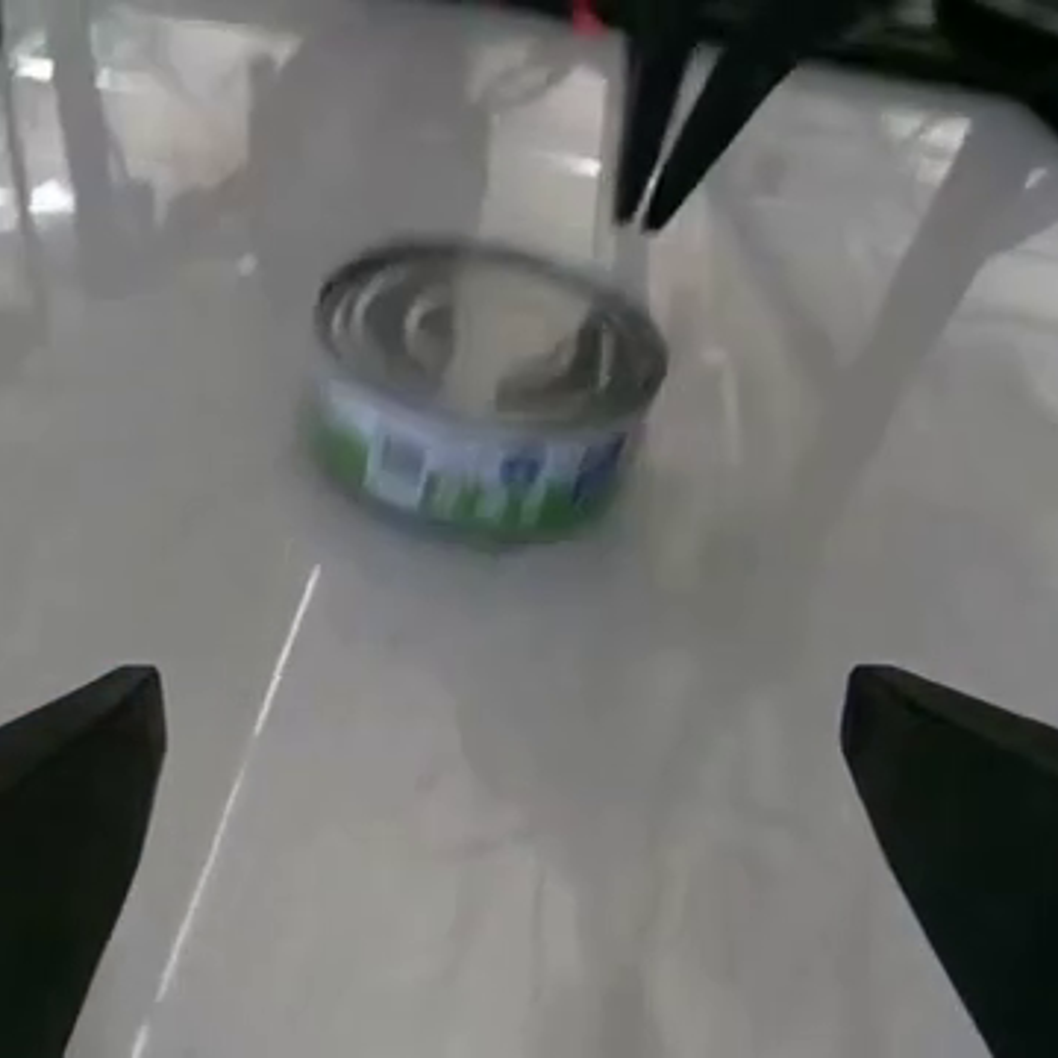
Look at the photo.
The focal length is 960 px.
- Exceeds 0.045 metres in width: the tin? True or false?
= True
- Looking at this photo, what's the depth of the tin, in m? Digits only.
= 0.211
